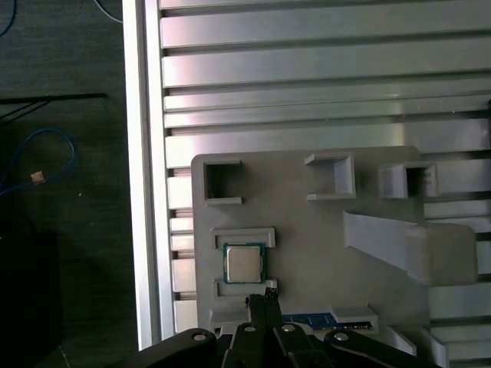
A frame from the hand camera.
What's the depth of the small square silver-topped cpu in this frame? ~0.273 meters
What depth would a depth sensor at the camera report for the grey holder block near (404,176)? ~0.248 meters
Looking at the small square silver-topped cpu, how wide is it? ~0.032 meters
